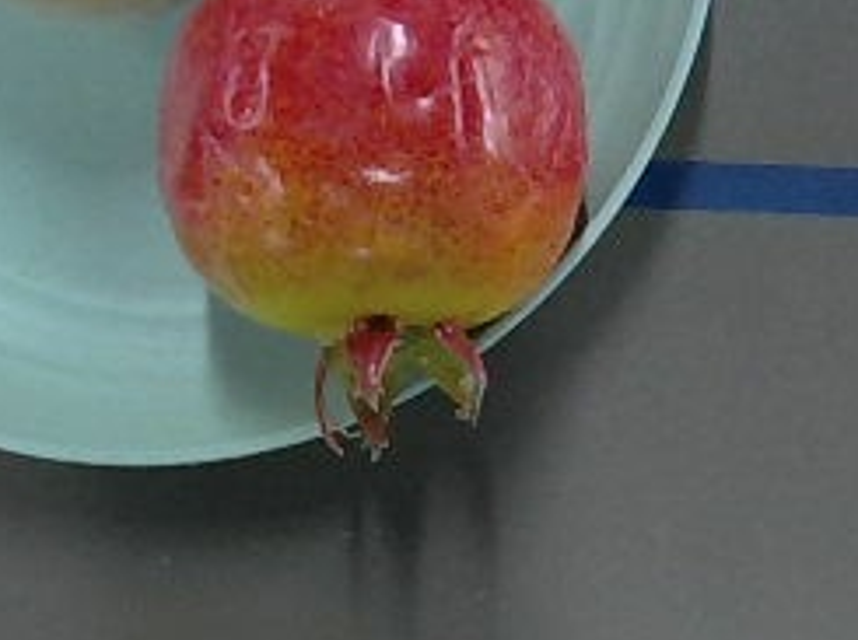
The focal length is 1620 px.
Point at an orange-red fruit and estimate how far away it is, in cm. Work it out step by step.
Location: (376, 124)
Edge pixels: (219, 295), (565, 32)
Span in the image = √((565 - 219)² + (295 - 32)²) = 435 px
Real span ≈ 7.7 cm
Distance from the camera = focal length × real span / span in the image = 1620 × 7.7 / 435 = 28.7 cm
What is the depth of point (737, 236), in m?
0.340
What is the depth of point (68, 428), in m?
0.326
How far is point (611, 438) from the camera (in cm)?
34.4
